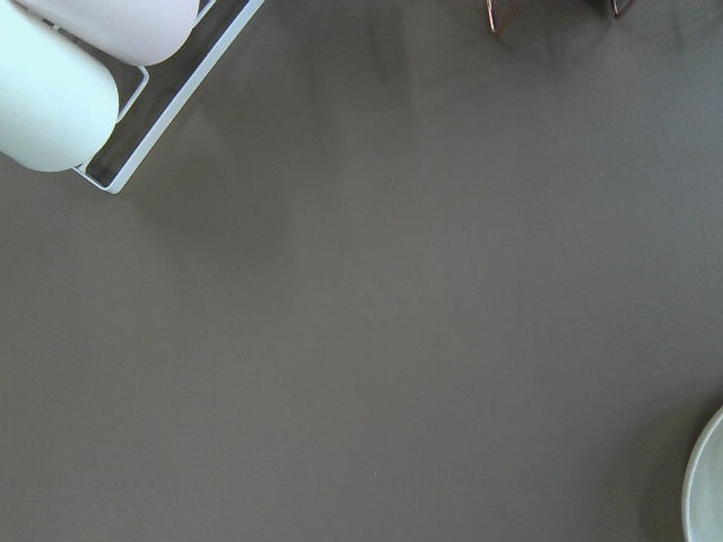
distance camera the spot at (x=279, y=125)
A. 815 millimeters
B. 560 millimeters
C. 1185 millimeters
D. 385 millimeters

D

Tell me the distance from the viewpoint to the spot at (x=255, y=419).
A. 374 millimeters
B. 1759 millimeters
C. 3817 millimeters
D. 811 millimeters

A

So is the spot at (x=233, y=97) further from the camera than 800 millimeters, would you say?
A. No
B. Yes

A

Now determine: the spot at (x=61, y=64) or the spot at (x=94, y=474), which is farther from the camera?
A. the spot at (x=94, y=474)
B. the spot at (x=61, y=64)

A

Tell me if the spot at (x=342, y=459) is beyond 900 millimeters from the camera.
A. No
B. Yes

A

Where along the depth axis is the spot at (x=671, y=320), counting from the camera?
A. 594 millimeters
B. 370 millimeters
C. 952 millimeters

B

